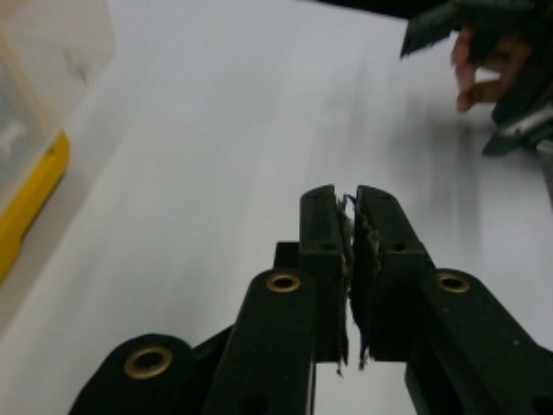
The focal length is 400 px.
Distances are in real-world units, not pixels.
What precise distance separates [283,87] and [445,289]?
0.320 meters

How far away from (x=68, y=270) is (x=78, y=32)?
0.152m

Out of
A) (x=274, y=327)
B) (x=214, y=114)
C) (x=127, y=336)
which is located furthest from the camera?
(x=214, y=114)

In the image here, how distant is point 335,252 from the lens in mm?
78

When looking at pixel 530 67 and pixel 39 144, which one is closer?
pixel 39 144

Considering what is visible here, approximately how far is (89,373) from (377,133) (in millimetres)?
270

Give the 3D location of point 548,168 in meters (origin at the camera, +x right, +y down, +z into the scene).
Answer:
(0.246, -0.036, 0.340)

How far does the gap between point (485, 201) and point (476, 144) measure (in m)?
0.063

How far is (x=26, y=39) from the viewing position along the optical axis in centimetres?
12.7

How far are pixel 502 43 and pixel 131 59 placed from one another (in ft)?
1.015

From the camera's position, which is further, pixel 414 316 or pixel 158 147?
pixel 158 147

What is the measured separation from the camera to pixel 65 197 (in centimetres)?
28.0

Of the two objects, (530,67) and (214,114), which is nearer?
(530,67)

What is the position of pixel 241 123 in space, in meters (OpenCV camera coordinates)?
(-0.028, -0.069, 0.333)

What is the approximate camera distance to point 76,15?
0.486 feet

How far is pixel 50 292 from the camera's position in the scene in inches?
9.54

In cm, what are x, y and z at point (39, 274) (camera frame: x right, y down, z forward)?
(-14.1, 4.0, 24.8)

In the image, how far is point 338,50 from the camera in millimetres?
401

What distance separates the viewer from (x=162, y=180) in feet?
0.966

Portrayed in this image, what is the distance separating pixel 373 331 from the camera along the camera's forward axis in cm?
8.0

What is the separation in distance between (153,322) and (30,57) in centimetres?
15.6

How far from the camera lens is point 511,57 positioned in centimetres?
28.6

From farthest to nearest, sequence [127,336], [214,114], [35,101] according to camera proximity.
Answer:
[214,114] → [127,336] → [35,101]
